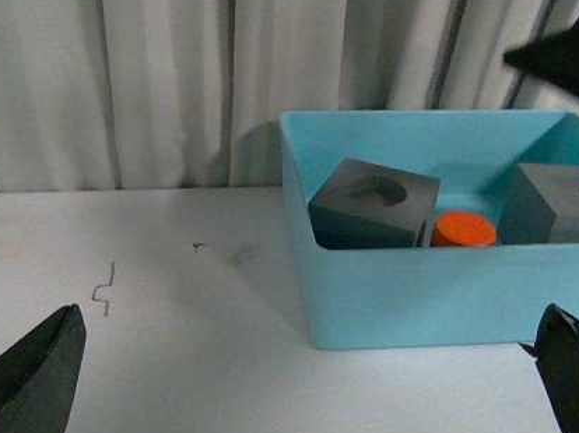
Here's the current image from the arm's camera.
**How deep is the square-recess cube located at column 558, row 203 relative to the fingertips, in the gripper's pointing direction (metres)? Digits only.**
0.319

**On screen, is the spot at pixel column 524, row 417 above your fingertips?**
no

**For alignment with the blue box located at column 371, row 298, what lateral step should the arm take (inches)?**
right by 3.1

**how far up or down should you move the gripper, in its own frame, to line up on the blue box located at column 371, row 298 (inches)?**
down by 7.6

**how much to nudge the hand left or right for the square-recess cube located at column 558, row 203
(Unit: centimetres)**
right by 25.0

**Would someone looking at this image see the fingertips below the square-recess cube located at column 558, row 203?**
yes

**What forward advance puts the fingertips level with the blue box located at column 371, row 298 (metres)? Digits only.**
0.228

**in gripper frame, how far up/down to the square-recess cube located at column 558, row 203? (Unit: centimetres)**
down by 16.9

